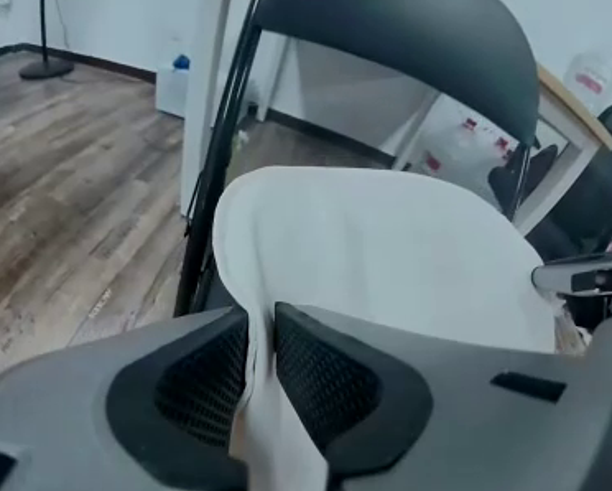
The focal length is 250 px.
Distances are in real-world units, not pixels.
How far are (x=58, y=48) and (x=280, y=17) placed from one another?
7.648ft

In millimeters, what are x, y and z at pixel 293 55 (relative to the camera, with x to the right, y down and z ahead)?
(-25, -985, 1065)

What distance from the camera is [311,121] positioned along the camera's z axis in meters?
1.346

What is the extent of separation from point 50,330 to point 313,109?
148.6cm

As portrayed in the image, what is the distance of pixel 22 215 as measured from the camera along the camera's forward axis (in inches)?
17.92

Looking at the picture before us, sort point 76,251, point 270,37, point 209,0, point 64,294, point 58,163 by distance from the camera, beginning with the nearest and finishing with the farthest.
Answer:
1. point 209,0
2. point 64,294
3. point 76,251
4. point 58,163
5. point 270,37

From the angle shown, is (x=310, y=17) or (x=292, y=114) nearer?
(x=310, y=17)

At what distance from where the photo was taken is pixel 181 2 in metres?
0.821

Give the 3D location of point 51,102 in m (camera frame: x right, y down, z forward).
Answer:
(-1.299, -0.671, 0.719)

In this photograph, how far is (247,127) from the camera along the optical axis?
1.202 meters

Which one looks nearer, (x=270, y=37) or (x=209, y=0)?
(x=209, y=0)

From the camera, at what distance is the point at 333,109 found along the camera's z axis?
1283 millimetres

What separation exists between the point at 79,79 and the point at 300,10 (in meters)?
1.746

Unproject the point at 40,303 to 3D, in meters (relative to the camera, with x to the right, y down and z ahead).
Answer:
(-0.616, 0.189, 0.405)

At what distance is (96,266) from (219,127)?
59.7 centimetres

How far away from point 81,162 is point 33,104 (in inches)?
26.16

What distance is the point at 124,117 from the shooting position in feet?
2.879

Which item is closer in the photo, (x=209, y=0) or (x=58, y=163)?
(x=209, y=0)

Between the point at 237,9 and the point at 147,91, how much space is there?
729mm

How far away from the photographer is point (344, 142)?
1424 millimetres

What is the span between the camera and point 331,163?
127.2cm

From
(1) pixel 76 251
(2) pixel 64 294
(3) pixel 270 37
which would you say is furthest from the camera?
(3) pixel 270 37

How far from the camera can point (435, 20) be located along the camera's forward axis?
198 millimetres
